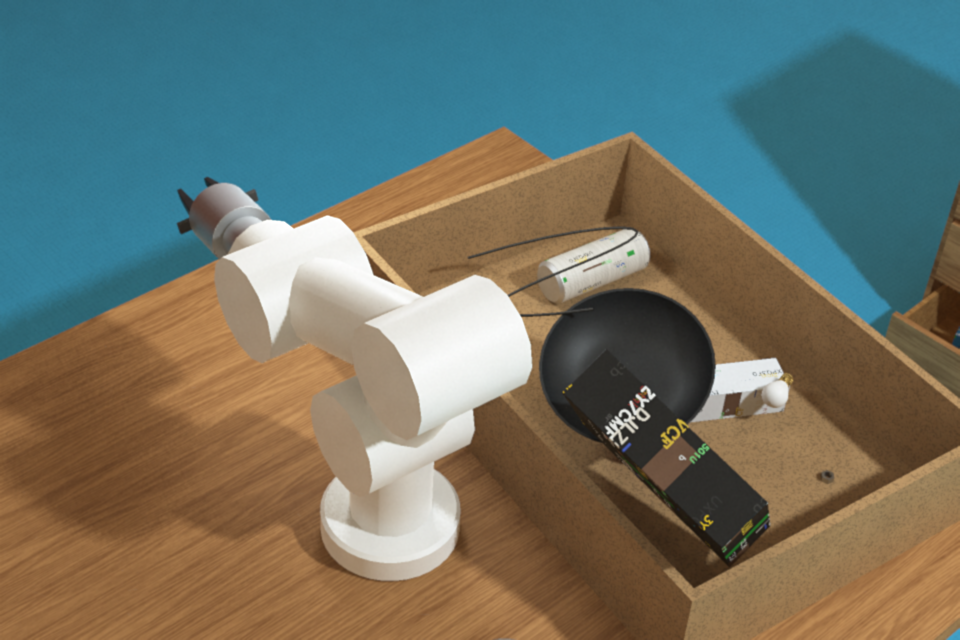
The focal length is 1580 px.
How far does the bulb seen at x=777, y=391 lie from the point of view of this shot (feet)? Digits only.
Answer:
5.5
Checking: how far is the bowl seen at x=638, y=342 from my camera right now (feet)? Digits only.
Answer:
5.5
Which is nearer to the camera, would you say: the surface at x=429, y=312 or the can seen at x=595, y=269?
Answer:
surface at x=429, y=312
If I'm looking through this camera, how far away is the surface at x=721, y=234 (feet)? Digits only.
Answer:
6.0
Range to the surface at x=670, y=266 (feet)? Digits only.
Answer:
6.3
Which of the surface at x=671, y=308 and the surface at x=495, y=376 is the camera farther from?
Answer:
surface at x=671, y=308
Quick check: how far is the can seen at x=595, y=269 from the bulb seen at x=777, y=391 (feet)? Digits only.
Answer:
0.9
